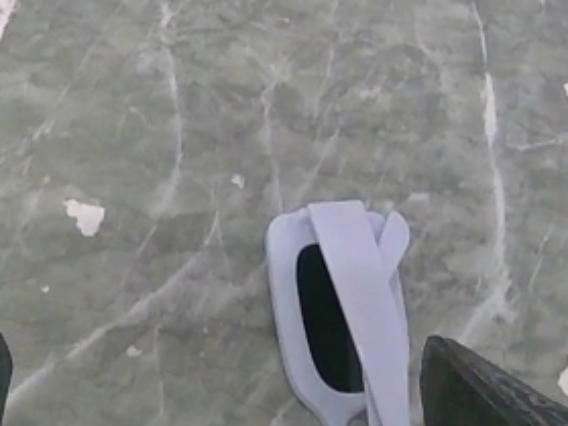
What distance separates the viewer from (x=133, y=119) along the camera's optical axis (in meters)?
0.27

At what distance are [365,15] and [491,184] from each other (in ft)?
0.27

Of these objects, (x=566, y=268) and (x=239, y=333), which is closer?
(x=239, y=333)

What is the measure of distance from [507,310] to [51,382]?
0.523ft

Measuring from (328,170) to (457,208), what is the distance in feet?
0.17

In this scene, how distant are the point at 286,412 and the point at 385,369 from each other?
3.6cm

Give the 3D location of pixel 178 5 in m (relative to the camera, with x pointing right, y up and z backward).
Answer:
(-0.039, 0.076, -0.297)

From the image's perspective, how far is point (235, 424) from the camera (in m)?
0.24

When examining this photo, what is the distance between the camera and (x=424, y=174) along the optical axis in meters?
0.30

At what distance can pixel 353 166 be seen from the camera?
291 mm

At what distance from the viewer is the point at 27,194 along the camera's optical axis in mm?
250

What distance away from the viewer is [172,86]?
11.12 inches

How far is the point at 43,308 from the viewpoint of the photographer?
0.24 meters

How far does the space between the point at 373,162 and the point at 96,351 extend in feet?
0.40

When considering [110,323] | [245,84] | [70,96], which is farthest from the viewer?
[245,84]

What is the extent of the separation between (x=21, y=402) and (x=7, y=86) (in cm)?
10.5

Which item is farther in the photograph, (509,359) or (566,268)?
(566,268)

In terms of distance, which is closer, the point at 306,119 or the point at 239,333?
the point at 239,333

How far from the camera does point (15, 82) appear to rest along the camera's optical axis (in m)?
0.27

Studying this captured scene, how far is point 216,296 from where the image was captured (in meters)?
0.26

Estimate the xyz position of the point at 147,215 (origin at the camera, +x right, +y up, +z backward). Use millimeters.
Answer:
(-45, -1, -260)

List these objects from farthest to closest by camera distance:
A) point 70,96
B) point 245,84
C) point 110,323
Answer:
1. point 245,84
2. point 70,96
3. point 110,323

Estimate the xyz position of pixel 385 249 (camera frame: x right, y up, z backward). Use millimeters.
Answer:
(33, -12, -265)
